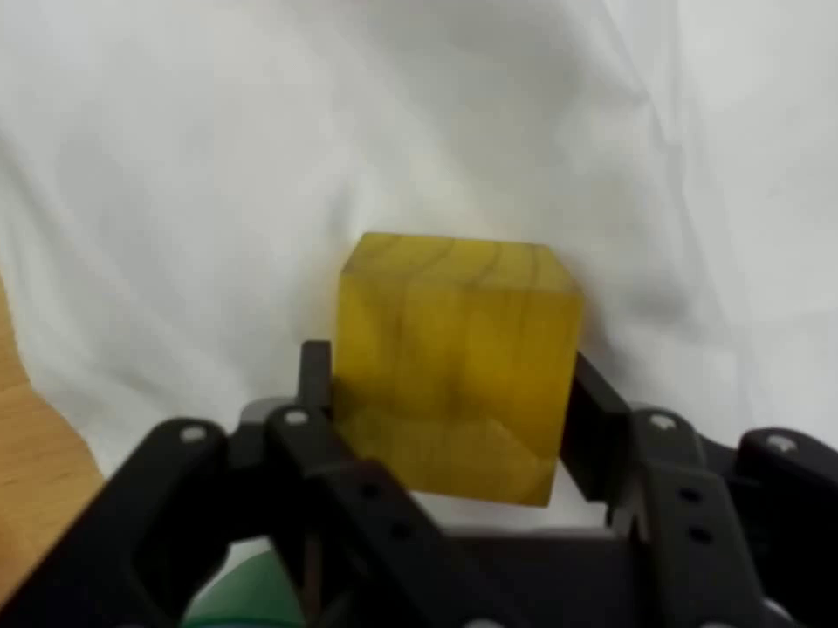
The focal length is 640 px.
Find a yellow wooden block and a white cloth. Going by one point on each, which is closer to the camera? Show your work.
Yellow wooden block: pixel (459, 308), depth: about 14.1 cm
White cloth: pixel (180, 142), depth: about 18.5 cm
Comparison: 14.1 < 18.5
Answer: yellow wooden block
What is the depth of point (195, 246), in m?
0.19
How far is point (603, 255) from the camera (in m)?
0.17
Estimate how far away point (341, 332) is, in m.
0.15
